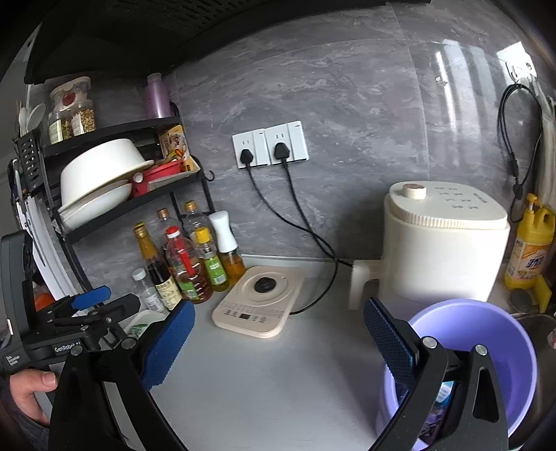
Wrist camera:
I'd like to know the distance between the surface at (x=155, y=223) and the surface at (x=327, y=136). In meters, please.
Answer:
~0.539 meters
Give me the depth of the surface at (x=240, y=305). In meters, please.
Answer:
The camera is 0.474 meters from the surface at (x=240, y=305).
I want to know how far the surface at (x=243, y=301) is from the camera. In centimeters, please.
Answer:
The depth is 48.5 centimeters.
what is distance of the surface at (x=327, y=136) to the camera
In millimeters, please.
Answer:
Around 399 millimeters.
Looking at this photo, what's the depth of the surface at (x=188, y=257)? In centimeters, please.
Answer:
49.7 centimeters.
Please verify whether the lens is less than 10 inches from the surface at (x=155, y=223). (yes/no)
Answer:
no
